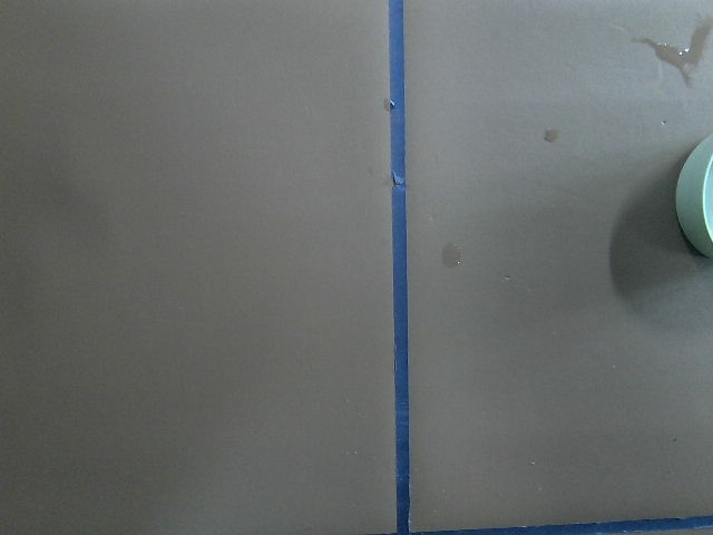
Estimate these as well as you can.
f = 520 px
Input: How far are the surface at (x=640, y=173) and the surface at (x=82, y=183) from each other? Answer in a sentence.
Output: The direct distance between the surface at (x=640, y=173) and the surface at (x=82, y=183) works out to 37.9 cm.
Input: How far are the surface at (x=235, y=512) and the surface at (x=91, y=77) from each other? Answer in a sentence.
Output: The direct distance between the surface at (x=235, y=512) and the surface at (x=91, y=77) works out to 31.0 cm.
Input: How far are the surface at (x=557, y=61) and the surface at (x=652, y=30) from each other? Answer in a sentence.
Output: The direct distance between the surface at (x=557, y=61) and the surface at (x=652, y=30) works out to 7.0 cm.
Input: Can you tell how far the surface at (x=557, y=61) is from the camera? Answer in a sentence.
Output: Judging by eye, the surface at (x=557, y=61) is 35.1 cm from the camera.
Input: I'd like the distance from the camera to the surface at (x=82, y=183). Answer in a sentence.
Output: The range from the camera to the surface at (x=82, y=183) is 34.1 cm.
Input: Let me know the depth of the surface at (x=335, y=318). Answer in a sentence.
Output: The z-distance from the camera to the surface at (x=335, y=318) is 35.9 cm.
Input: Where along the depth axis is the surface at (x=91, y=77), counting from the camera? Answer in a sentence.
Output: The distance from the camera to the surface at (x=91, y=77) is 33.5 cm.
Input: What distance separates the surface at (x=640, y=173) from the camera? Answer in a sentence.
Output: The range from the camera to the surface at (x=640, y=173) is 36.1 cm.
